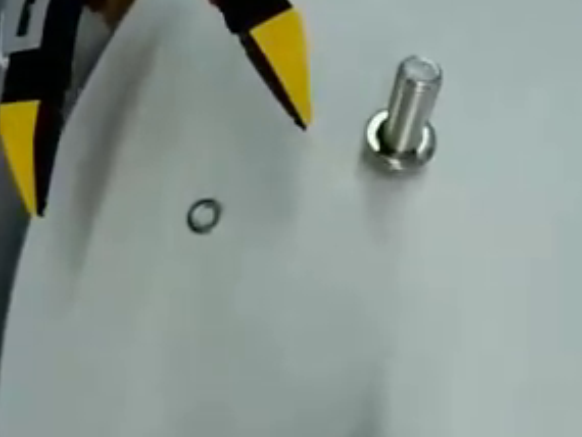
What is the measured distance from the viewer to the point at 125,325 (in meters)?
0.200

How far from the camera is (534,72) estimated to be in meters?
0.256

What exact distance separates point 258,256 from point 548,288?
0.486 ft

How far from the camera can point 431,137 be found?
0.700 ft

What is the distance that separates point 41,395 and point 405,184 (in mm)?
222

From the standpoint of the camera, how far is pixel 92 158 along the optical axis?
245 millimetres

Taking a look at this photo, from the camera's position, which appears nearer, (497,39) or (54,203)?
(54,203)

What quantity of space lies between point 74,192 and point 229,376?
0.144 meters

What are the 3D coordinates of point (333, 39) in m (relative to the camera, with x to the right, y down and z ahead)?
(0.023, -0.120, 0.271)

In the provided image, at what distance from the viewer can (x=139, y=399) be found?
0.604 ft

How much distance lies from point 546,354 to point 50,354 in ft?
0.840

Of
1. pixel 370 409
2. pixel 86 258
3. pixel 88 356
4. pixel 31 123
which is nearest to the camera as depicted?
pixel 31 123

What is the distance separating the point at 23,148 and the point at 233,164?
0.368 ft

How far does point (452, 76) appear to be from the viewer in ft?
0.831

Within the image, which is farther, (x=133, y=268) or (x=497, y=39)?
(x=497, y=39)

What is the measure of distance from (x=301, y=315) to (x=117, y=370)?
0.312 feet

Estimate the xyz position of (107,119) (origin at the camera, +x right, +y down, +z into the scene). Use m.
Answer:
(-0.119, -0.067, 0.257)

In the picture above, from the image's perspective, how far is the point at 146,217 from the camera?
0.223 metres

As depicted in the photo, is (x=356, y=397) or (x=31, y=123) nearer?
(x=31, y=123)

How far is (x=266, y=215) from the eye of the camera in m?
0.218

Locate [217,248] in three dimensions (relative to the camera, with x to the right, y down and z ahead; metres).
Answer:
(-0.036, 0.014, 0.212)

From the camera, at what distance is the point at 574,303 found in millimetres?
187

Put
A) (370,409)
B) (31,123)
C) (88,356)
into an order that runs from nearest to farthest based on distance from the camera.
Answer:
(31,123)
(370,409)
(88,356)
